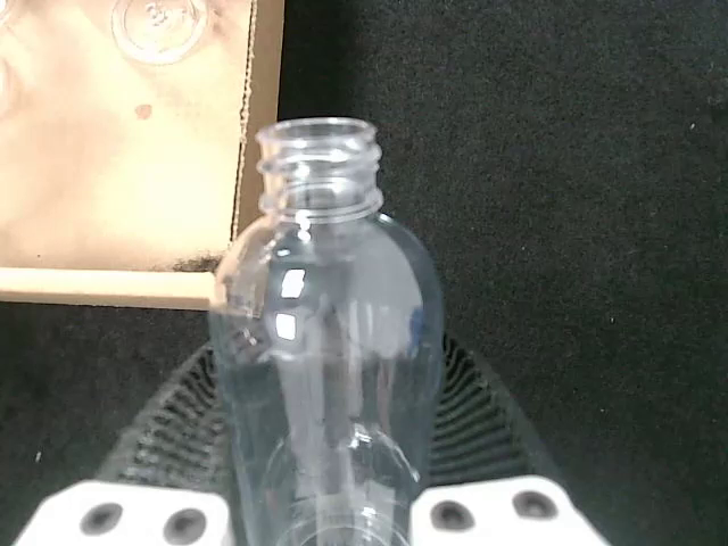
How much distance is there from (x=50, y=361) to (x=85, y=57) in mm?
115

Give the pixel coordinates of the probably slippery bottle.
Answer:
(323,262)

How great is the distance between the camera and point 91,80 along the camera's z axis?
0.649 ft

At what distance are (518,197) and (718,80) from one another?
0.282 ft

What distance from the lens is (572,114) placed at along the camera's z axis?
7.46 inches

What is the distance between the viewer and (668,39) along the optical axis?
192 millimetres

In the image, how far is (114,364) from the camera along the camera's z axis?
18.4 centimetres

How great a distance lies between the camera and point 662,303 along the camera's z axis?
17.7 cm

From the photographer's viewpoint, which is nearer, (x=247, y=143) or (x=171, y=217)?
(x=247, y=143)

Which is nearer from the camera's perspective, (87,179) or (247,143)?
(247,143)

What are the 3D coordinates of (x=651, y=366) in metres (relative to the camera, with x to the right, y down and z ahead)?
(0.098, 0.034, 0.173)

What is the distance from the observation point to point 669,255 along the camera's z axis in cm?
17.9

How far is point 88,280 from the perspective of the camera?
0.470 ft

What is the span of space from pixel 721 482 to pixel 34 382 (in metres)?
0.235

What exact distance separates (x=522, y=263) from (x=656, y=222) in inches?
1.92

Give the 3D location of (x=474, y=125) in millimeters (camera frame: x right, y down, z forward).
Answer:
(43, -52, 191)

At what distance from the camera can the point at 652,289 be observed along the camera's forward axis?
178 mm
